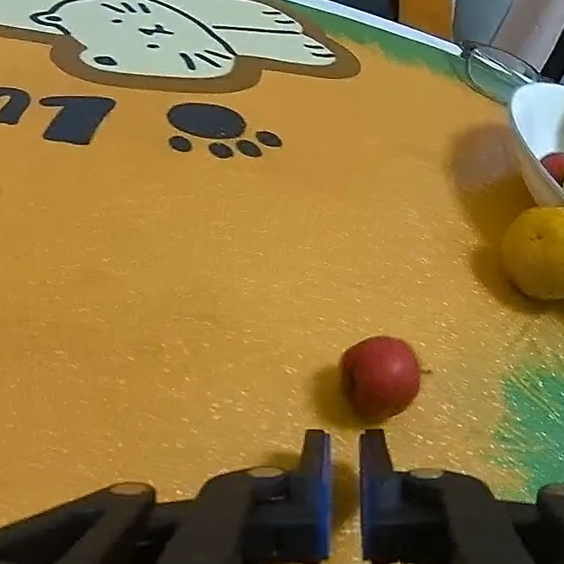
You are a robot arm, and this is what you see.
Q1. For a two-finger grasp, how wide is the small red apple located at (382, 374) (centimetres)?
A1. About 2.4 centimetres across.

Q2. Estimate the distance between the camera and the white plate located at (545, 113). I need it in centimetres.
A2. Around 35.0 centimetres.

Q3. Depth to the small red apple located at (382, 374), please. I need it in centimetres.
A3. Depth: 17.8 centimetres.

